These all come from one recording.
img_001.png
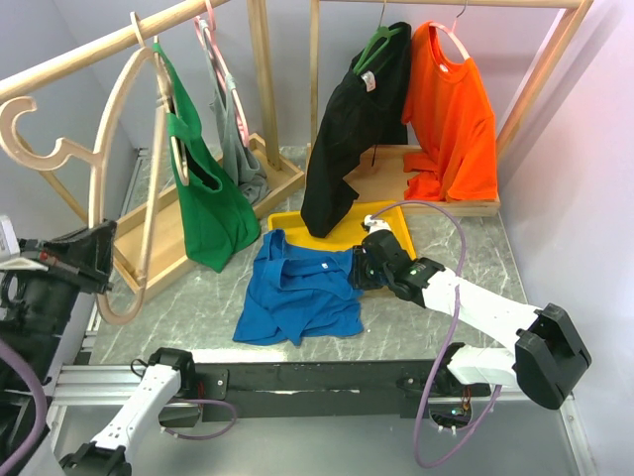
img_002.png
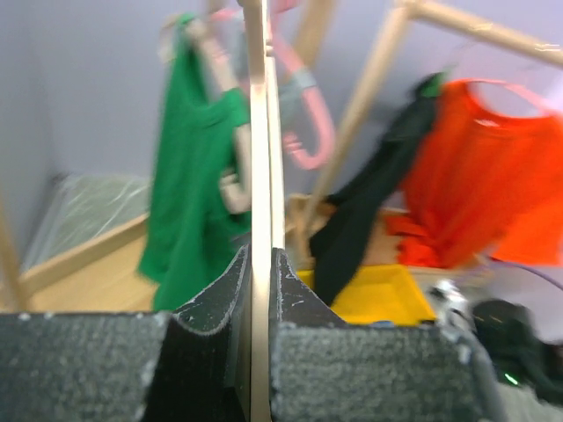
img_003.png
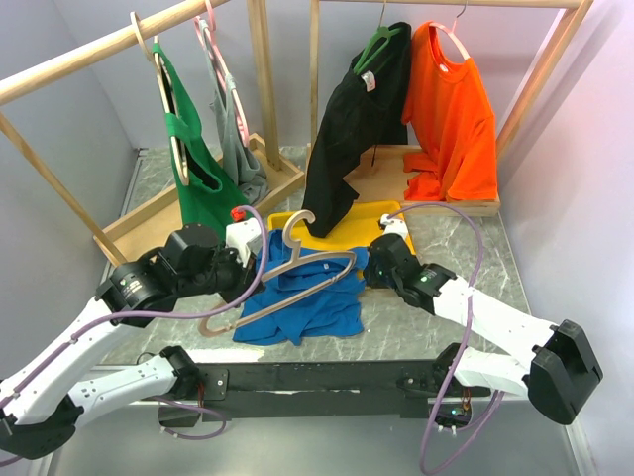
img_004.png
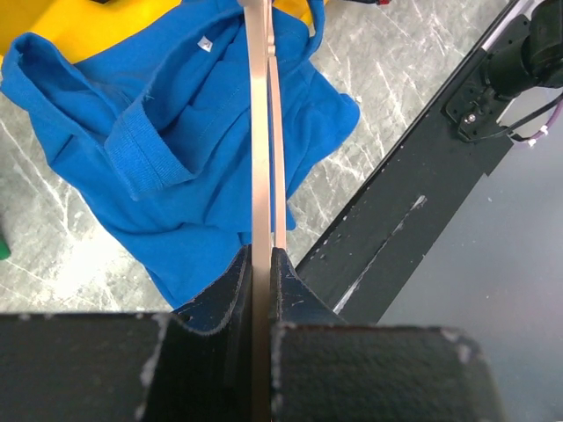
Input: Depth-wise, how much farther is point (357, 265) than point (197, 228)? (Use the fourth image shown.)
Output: 0.060 m
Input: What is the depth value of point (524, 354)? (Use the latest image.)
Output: 0.473 m
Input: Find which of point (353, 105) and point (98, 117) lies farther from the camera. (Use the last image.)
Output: Point (353, 105)
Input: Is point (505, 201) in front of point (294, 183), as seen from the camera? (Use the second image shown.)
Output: Yes
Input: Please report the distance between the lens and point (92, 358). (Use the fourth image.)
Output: 0.031 m
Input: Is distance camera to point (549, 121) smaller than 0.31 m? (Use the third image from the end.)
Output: No
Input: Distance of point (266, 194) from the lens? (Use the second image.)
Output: 0.130 m
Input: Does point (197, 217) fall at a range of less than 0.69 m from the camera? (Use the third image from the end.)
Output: Yes
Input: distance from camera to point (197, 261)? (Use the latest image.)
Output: 0.365 m
